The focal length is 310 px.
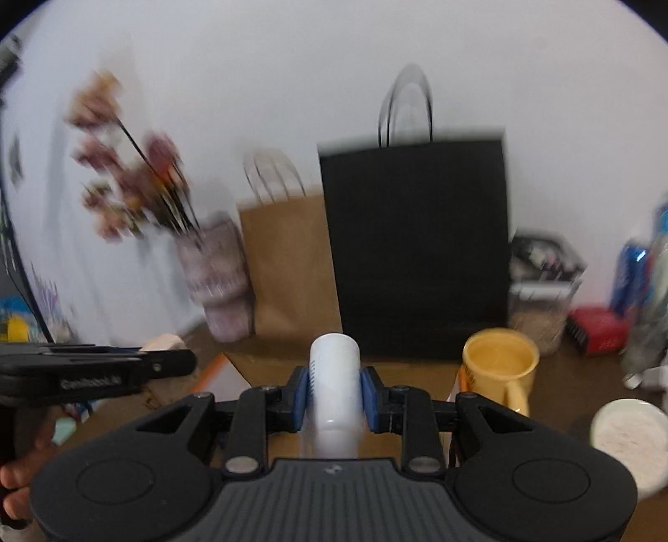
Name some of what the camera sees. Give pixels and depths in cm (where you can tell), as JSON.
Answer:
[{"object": "brown paper bag", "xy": [288, 263], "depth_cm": 54.4}, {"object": "black paper bag", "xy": [418, 246], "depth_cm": 40.6}, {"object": "yellow mug", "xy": [499, 367]}, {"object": "red case", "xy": [597, 329], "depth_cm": 36.7}, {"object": "white cylindrical bottle", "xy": [335, 384], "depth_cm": 12.5}, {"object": "white bowl", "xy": [631, 438]}]

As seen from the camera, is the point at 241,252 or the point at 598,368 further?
the point at 241,252

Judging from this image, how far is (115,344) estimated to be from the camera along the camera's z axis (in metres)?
1.147

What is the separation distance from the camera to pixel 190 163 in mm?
599

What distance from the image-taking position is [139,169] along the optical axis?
40.4cm

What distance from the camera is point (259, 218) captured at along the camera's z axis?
55.2 cm

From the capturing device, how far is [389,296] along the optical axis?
45.3cm

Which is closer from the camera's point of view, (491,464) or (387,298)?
(491,464)

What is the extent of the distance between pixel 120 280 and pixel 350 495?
3.768ft

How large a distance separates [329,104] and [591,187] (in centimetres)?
46.5

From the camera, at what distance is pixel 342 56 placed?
40.2cm

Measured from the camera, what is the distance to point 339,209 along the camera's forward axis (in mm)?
428

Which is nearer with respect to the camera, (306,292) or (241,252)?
(306,292)

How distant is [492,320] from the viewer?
1.327 feet

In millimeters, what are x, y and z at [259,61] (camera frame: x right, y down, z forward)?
(-144, -451, 445)

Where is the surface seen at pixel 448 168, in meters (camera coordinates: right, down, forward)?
(0.141, -0.167, 0.347)

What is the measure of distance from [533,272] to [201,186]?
66.2cm

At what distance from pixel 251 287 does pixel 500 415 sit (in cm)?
61.7
